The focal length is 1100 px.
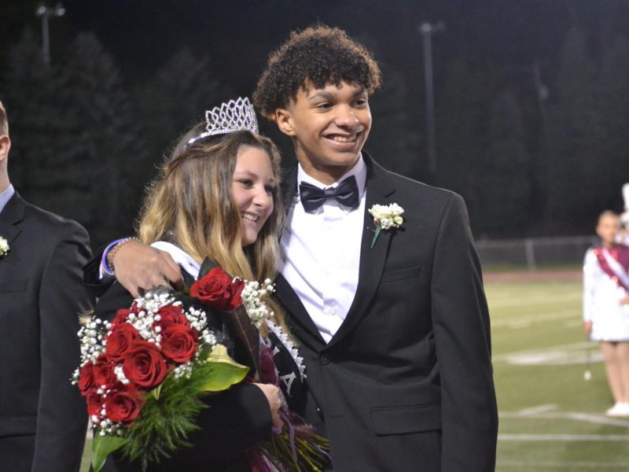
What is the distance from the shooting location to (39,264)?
4.30 metres

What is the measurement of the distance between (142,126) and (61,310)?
36.3 m

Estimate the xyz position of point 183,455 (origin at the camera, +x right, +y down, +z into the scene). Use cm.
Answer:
(-36, 61, 303)

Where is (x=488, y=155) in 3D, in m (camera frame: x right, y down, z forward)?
(9.58, -4.43, 60.38)

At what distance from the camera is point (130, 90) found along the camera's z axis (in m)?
44.8

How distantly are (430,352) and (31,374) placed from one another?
1615 millimetres

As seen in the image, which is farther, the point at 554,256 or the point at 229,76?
the point at 229,76

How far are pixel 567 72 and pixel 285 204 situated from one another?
61224 mm

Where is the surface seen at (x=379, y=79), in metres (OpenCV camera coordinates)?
(0.23, -0.56, 3.96)

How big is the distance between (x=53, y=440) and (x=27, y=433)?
0.78 ft

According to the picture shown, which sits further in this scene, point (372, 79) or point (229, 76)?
point (229, 76)

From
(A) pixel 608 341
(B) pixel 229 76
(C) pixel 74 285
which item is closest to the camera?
(C) pixel 74 285

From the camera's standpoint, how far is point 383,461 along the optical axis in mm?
3604

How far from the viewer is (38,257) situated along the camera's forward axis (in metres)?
4.32

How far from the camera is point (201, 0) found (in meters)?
56.5

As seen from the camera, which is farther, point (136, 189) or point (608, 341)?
point (136, 189)

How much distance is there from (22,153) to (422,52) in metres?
34.2

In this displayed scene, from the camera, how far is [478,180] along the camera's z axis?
59.2m

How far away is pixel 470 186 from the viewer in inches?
2286

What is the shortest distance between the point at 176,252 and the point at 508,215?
5526 cm

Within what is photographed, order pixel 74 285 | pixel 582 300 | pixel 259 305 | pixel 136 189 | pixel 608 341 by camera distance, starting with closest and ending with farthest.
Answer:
pixel 259 305 < pixel 74 285 < pixel 608 341 < pixel 582 300 < pixel 136 189

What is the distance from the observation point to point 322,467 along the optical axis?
142 inches

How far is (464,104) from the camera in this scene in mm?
60561
